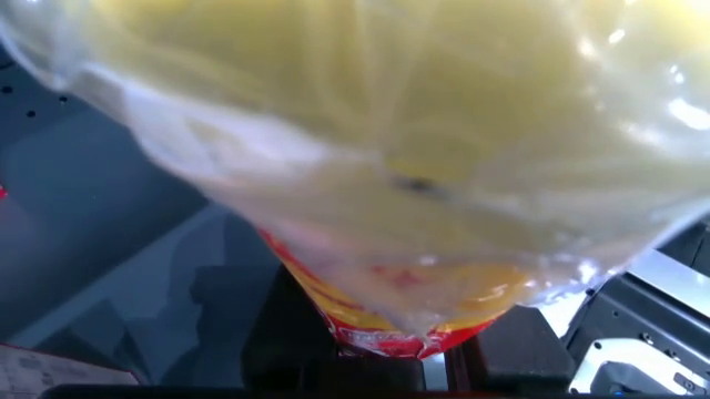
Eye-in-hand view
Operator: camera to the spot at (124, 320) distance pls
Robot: roughly 8.5 inches
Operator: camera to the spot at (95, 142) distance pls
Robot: roughly 11.1 inches
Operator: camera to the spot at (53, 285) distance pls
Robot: roughly 8.7 inches
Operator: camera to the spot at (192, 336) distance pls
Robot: roughly 8.6 inches
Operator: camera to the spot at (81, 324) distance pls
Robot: roughly 8.3 inches
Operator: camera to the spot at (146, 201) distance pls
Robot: roughly 10.3 inches
